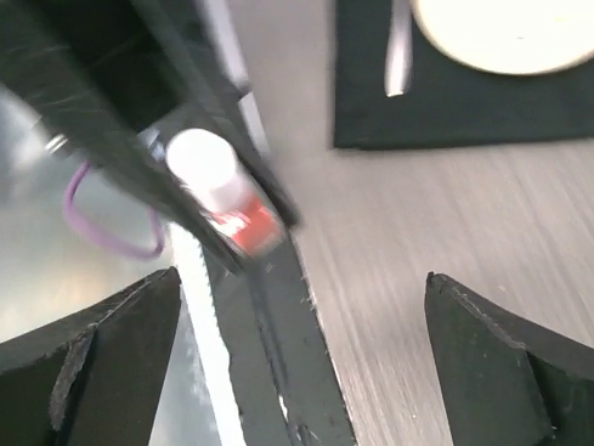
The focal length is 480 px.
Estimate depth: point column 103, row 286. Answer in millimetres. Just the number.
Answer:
535
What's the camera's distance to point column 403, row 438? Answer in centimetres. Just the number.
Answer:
42.6
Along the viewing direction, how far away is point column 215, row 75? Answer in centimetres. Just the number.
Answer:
16.2
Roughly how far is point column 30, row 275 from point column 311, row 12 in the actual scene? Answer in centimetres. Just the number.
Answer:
44.9
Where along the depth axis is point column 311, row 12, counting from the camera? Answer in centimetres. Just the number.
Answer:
55.4
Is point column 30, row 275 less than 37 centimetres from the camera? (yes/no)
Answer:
no
